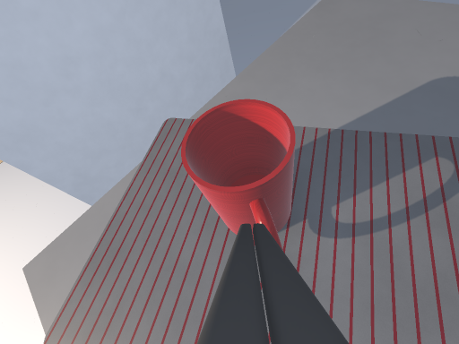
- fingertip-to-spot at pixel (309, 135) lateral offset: Right by 8.2 centimeters.
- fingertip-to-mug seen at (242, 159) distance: 10.9 centimeters.
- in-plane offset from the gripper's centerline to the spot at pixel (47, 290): Left by 20.2 centimeters / down by 12.9 centimeters.
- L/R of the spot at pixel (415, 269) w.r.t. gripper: Right.
